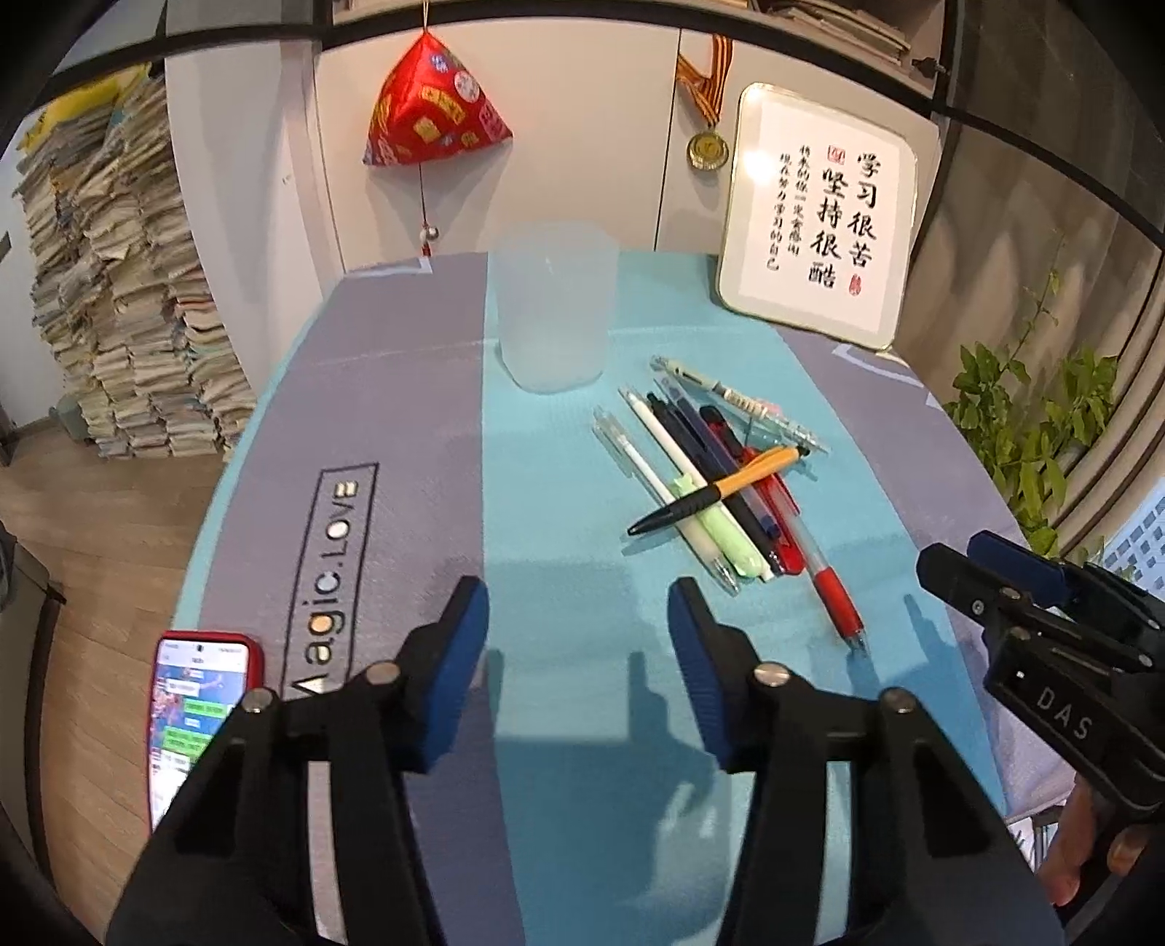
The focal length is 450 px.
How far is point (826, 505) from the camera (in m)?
0.238
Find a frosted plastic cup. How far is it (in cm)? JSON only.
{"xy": [552, 273], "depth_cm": 22.2}
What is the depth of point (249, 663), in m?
0.147
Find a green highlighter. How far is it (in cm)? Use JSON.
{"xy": [718, 520], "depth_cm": 21.3}
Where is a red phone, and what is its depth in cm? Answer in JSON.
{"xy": [228, 661], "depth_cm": 14.5}
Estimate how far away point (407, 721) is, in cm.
6.8
